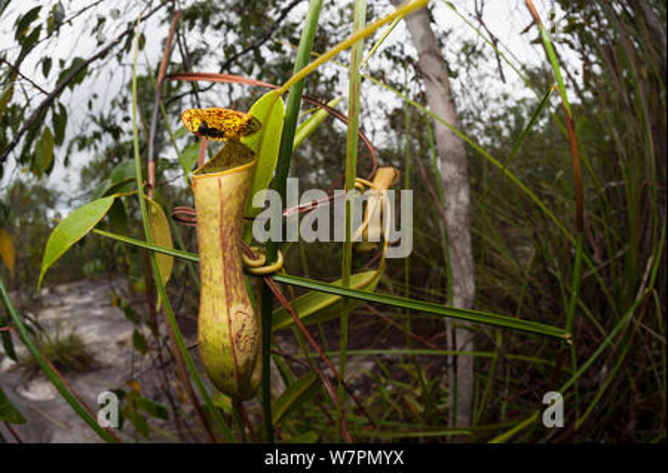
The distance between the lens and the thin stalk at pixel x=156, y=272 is 0.339 metres.
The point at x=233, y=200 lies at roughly 0.306 metres from the camera.
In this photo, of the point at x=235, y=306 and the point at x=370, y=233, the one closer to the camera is the point at x=235, y=306.
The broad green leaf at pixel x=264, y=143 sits 0.310 metres from the camera.
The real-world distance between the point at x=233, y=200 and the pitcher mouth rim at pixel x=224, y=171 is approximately 0.018 metres.
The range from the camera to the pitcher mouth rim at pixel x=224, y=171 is 0.306 metres.
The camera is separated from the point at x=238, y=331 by 0.281 metres.
